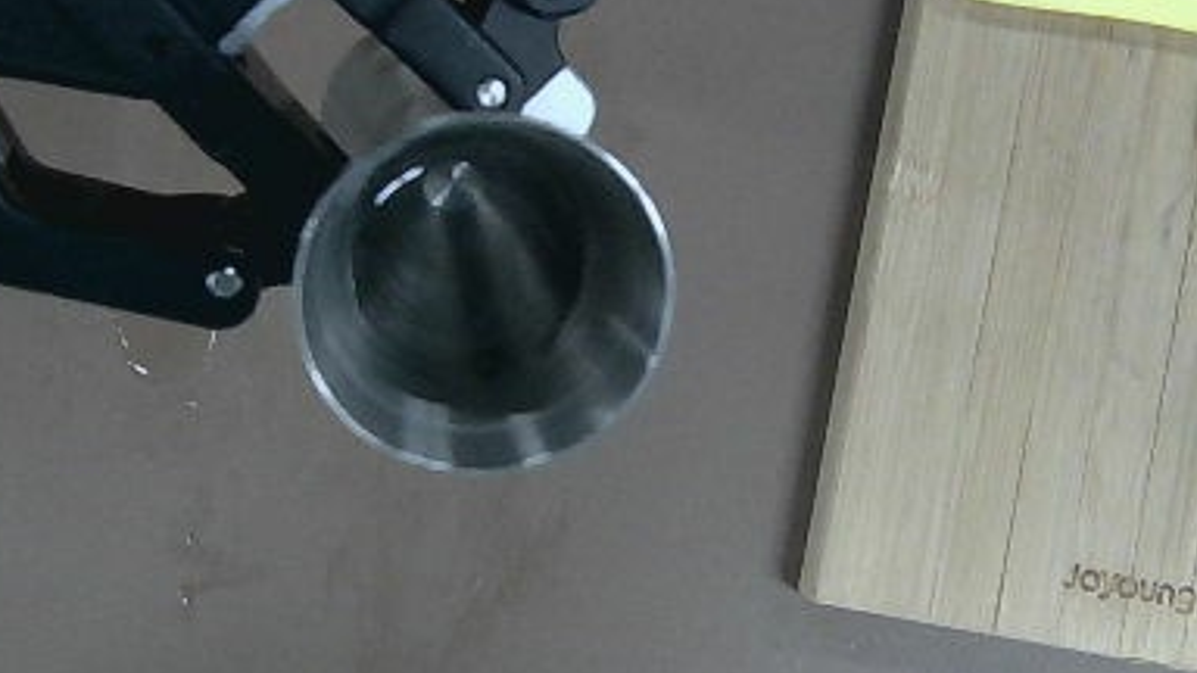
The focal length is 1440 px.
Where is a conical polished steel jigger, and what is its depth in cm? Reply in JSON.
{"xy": [487, 260], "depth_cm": 22.2}
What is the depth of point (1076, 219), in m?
0.49
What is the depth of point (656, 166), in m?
0.49
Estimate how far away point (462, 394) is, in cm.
22.2
